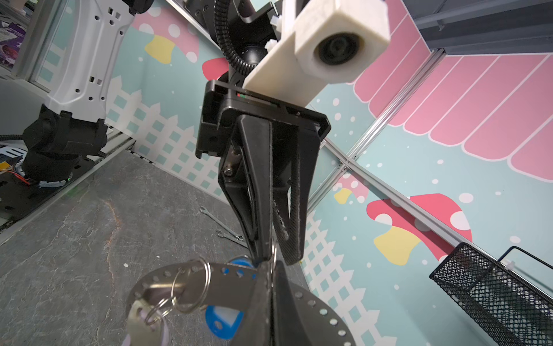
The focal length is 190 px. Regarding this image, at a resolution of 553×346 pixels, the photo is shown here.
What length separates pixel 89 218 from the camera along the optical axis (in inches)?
14.60

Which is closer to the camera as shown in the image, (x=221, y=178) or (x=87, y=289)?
(x=221, y=178)

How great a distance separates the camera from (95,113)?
335 mm

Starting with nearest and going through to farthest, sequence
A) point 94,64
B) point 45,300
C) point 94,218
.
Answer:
point 45,300 → point 94,64 → point 94,218

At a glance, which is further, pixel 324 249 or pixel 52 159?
pixel 324 249

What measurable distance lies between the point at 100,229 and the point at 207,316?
0.402 metres

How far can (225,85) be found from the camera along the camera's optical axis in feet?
0.425

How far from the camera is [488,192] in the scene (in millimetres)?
480

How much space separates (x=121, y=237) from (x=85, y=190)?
13.1cm

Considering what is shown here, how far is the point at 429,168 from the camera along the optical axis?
61.4 centimetres

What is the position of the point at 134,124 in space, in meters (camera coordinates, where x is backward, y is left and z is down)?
(-0.645, 0.457, -0.127)

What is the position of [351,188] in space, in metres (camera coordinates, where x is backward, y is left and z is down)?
(-0.802, -0.332, 0.088)

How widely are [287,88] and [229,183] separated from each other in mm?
78

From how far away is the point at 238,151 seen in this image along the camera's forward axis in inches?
5.31

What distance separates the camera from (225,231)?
615mm

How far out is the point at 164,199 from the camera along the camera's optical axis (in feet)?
1.782

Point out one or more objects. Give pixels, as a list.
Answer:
- keyring (228, 284)
- lilac tag (165, 336)
- blue tag (222, 322)

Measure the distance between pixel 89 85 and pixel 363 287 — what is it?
2.596ft
